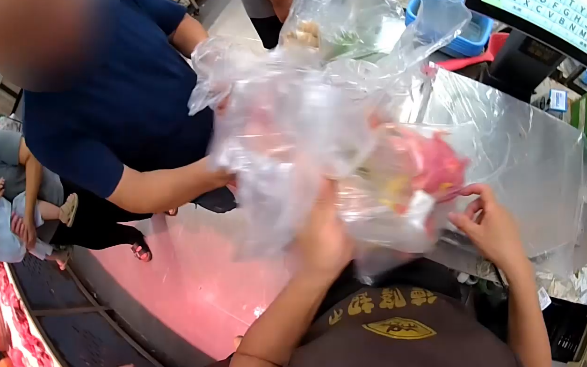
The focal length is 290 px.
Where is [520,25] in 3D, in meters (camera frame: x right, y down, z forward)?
(0.315, -0.234, 0.270)

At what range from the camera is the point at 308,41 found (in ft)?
1.975

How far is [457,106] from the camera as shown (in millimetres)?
435

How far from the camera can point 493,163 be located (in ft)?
1.311

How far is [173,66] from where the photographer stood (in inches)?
19.66

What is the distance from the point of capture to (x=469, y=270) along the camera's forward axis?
1.673 feet

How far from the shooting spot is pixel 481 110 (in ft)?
1.391

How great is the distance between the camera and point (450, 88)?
44.6cm

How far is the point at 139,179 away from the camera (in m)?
0.471

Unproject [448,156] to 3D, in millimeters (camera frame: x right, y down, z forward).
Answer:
(206, -35, 342)

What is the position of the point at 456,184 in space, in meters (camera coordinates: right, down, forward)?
(0.217, 0.003, 0.342)

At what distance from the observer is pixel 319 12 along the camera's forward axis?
0.476m
